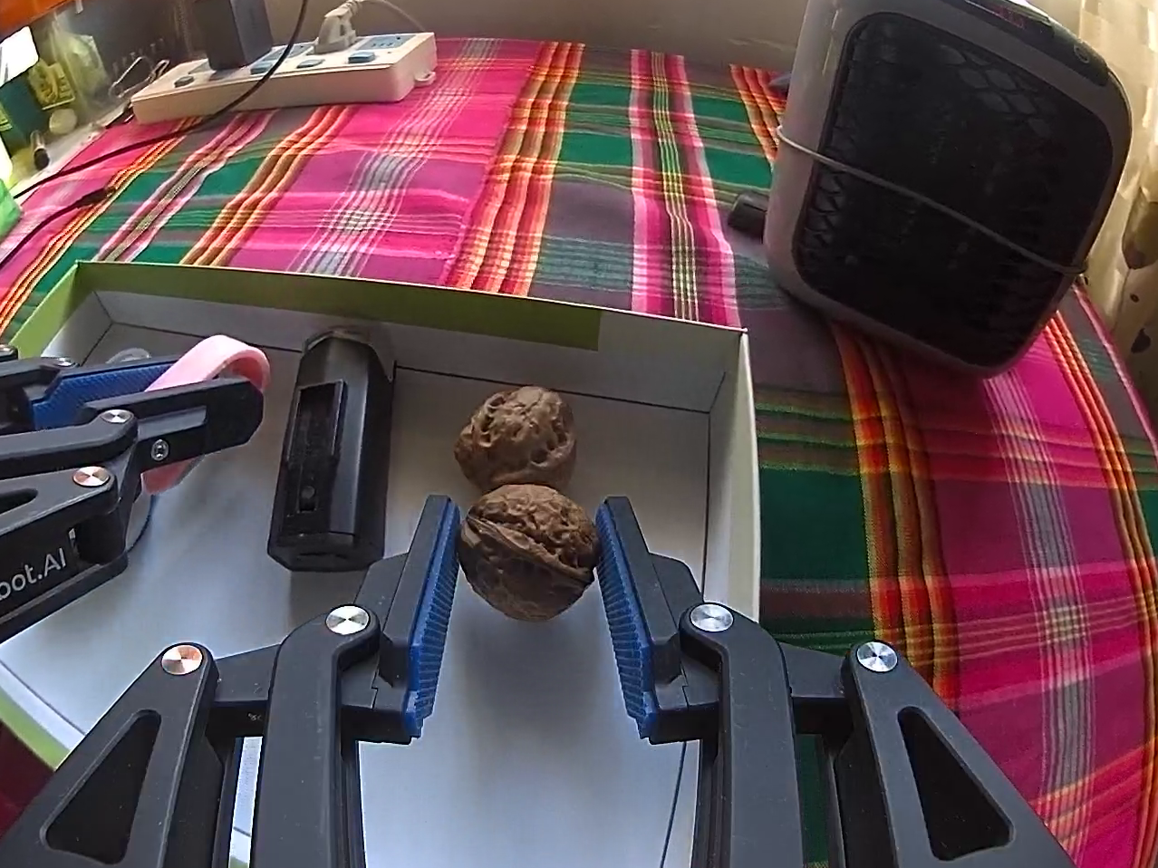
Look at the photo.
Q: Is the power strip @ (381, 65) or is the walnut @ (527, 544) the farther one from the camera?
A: The power strip, by depth.
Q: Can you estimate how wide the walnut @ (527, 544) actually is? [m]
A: About 0.029 meters across.
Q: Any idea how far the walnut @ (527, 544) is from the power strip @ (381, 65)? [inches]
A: Somewhere around 12.0 inches.
